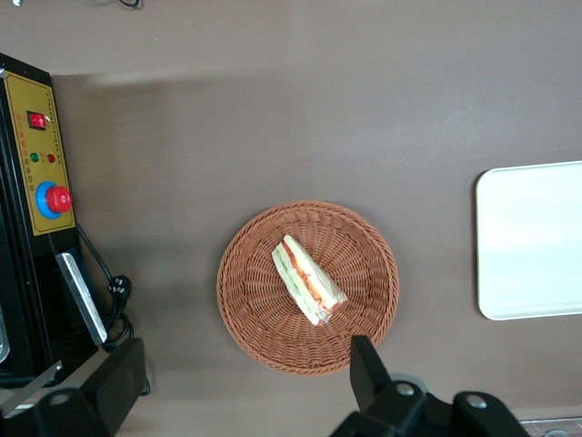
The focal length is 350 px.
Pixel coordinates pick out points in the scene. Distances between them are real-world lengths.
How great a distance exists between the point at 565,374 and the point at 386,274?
1.299ft

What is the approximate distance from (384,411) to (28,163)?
1.973 feet

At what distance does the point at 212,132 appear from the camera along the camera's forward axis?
59.0cm

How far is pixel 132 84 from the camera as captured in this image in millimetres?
583

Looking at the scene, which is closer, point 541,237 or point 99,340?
point 99,340

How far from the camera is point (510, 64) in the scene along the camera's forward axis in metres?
0.565

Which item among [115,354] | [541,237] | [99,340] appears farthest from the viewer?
[541,237]

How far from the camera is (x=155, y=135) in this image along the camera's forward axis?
0.594 meters

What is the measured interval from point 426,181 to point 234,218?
0.332m

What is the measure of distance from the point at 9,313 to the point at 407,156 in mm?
642

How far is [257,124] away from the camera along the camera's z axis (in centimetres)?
58.7

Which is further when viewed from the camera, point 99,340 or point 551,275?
point 551,275

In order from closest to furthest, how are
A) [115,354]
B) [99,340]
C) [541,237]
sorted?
1. [115,354]
2. [99,340]
3. [541,237]

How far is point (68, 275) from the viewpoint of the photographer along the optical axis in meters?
0.531

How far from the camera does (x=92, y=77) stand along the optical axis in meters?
0.583

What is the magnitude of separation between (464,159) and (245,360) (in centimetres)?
52.0

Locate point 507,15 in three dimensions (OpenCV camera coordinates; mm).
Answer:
(340, -328, 556)

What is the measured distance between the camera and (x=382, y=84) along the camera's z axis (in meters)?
0.574

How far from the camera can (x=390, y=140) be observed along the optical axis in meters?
0.585

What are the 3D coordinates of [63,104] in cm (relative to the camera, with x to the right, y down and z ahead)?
(-38.8, -20.0, 59.0)

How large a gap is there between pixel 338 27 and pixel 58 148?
1.641 ft

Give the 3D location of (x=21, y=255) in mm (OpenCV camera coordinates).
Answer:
(-384, 45, 494)

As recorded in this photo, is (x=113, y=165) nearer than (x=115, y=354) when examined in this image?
No
